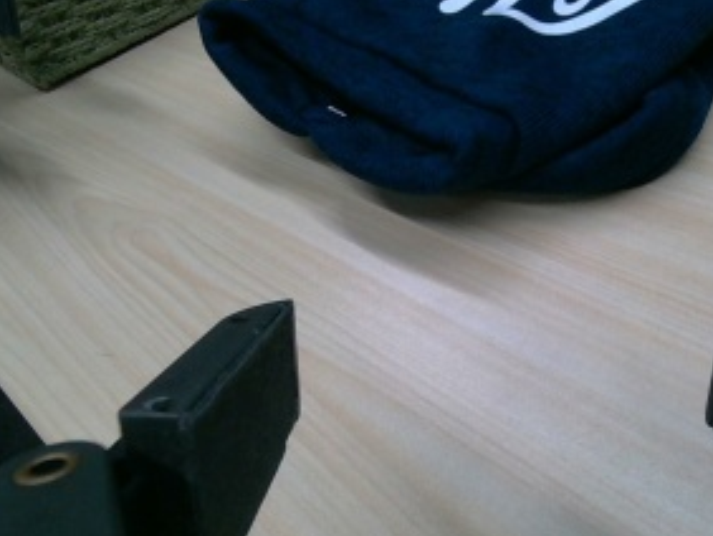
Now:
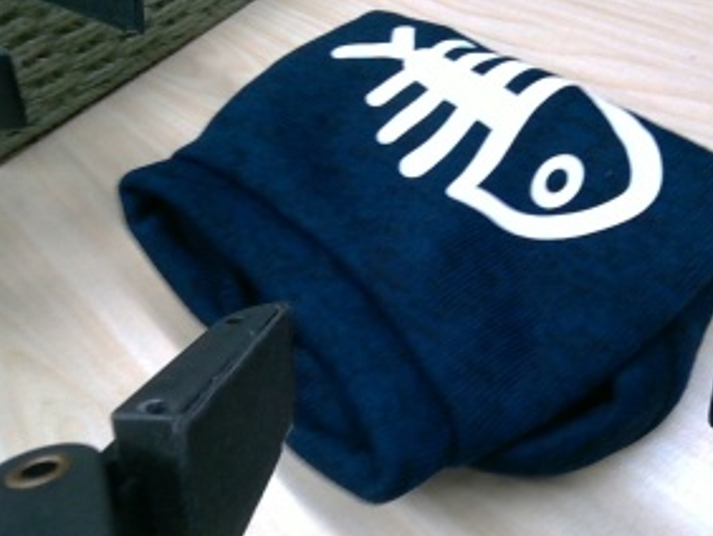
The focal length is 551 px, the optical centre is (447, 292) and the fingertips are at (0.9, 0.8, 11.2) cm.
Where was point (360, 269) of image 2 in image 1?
[414, 58]
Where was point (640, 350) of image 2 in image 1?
[664, 75]
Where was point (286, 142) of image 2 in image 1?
out of view
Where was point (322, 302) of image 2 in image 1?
[385, 81]
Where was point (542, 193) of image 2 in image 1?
[562, 5]
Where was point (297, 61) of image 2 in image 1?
out of view
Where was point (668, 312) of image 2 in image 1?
[684, 42]
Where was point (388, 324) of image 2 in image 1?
[441, 88]
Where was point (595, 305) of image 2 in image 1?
[621, 49]
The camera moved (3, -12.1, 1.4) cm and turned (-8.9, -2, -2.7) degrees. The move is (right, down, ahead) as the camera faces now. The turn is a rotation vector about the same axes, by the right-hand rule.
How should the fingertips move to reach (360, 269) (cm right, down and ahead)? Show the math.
In image 1: (414, 58)
Lens distortion: small
Corrected for the turn = (414, 58) rotated by (8.9, 2, 2.7) degrees = (445, -52)
Parallax in y = -52 - 269 = -321 px
Pixels from centre = -52 - 292 = -344 px
Depth = (focal length * move down - pixels from centre * move ahead) / parallax = (551 * (-12.1) - (-344) * 1.4) / (-321) = (-6667.1 - (-481.6)) / (-321) = -6185.5 / (-321) = 19.3 cm
Right of the camera = (x - centre x) * depth / focal length = (360 - 447) * 19.3 / 551 = -3.0 cm
Down from the camera = (y - centre y) * depth / focal length = (269 - 292) * 19.3 / 551 = -0.8 cm
Offset = (right, down, depth) - fingertips = (-3.0, -0.8, 19.3) - (0.9, 0.8, 11.2) = (-3.9, -1.6, 8.1) cm
Between the fingers? no
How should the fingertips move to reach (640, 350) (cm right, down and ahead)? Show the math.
In image 1: (664, 75)
Lens distortion: small
Corrected for the turn = (664, 75) rotated by (8.9, 2, 2.7) degrees = (718, -23)
Parallax in y = -23 - 350 = -373 px
Pixels from centre = -23 - 292 = -315 px
Depth = (focal length * move down - pixels from centre * move ahead) / parallax = (551 * (-12.1) - (-315) * 1.4) / (-373) = (-6667.1 - (-441)) / (-373) = -6226.1 / (-373) = 16.7 cm
Right of the camera = (x - centre x) * depth / focal length = (640 - 447) * 16.7 / 551 = 5.8 cm
Down from the camera = (y - centre y) * depth / focal length = (350 - 292) * 16.7 / 551 = 1.8 cm
Offset = (right, down, depth) - fingertips = (5.8, 1.8, 16.7) - (0.9, 0.8, 11.2) = (4.9, 1.0, 5.5) cm
Between the fingers? no
